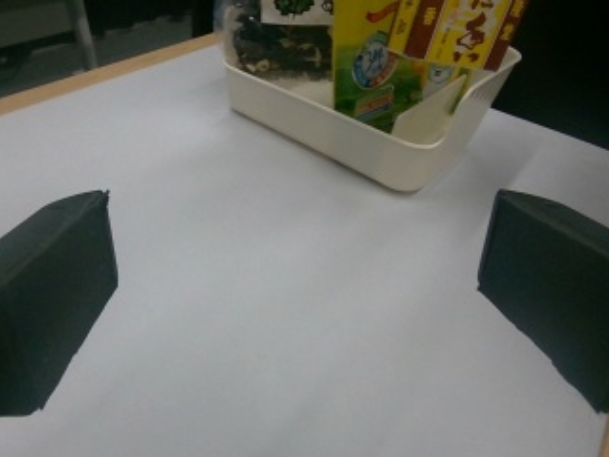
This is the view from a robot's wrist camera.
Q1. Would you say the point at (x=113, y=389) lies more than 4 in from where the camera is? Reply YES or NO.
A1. YES

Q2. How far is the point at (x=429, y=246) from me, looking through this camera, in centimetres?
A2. The point at (x=429, y=246) has a depth from the camera of 31.0 cm.

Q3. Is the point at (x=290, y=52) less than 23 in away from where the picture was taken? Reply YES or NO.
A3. YES

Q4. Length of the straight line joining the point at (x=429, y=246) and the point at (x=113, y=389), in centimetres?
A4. The real-world distance between the point at (x=429, y=246) and the point at (x=113, y=389) is approximately 22.7 cm.

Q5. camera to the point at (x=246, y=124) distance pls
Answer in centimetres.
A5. The range from the camera to the point at (x=246, y=124) is 40.4 cm.

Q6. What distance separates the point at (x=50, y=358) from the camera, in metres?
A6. Looking through the camera, the point at (x=50, y=358) is about 0.066 m away.

